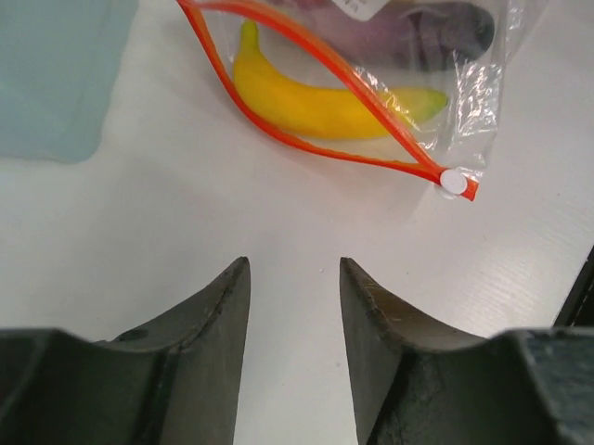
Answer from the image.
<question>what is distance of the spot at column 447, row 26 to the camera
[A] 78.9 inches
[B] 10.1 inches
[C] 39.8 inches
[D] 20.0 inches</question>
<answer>B</answer>
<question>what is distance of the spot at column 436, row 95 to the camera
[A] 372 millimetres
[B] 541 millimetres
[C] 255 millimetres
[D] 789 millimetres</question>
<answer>C</answer>
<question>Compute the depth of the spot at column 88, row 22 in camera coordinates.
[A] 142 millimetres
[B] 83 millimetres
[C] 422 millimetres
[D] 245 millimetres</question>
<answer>D</answer>
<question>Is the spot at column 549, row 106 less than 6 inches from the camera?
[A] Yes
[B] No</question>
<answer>B</answer>
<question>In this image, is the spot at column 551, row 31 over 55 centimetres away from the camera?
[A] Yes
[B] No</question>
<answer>B</answer>
